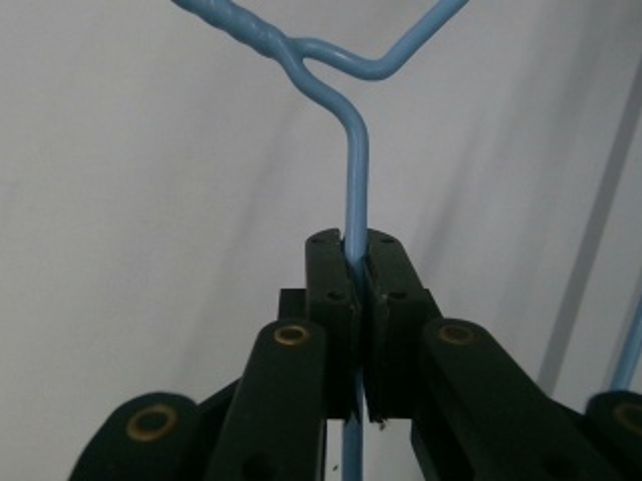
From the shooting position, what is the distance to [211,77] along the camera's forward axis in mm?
193

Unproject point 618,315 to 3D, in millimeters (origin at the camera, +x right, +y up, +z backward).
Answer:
(93, -23, -138)

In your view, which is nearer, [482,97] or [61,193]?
[482,97]

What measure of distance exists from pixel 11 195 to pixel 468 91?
21.3 centimetres

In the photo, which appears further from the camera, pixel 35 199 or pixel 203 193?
pixel 35 199

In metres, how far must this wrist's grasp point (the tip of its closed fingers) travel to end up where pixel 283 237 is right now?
0.060

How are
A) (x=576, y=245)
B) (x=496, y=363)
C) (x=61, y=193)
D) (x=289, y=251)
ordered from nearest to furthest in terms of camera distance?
(x=496, y=363) < (x=576, y=245) < (x=289, y=251) < (x=61, y=193)

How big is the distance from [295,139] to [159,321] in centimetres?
9.2

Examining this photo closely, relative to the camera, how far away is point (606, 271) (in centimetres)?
14.1

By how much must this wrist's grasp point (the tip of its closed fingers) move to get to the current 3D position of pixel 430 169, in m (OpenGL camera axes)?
(0.035, 0.034, -0.048)

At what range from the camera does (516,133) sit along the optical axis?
15.7 centimetres

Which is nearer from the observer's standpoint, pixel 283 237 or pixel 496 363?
pixel 496 363

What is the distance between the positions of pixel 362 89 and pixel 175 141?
0.275 feet

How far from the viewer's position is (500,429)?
53mm

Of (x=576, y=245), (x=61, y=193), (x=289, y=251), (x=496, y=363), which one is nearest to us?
(x=496, y=363)

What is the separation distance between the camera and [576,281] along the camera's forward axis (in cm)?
14.3

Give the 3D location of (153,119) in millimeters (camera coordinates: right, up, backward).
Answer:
(-77, 55, -195)

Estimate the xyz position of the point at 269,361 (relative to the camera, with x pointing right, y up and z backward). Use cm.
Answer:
(-0.8, -1.9, -6.6)

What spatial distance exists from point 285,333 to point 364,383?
0.074 feet

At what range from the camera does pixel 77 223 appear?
0.193 metres

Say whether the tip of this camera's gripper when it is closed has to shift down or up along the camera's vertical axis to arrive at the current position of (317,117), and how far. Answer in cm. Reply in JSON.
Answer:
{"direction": "up", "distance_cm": 5.7}

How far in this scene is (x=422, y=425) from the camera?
0.252ft

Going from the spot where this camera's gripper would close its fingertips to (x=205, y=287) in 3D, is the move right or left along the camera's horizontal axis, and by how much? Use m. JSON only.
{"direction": "left", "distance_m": 0.052}

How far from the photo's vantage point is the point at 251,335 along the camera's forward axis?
0.538ft

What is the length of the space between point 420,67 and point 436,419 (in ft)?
0.460

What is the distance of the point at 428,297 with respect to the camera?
0.264ft

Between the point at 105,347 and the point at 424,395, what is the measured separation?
0.148 meters
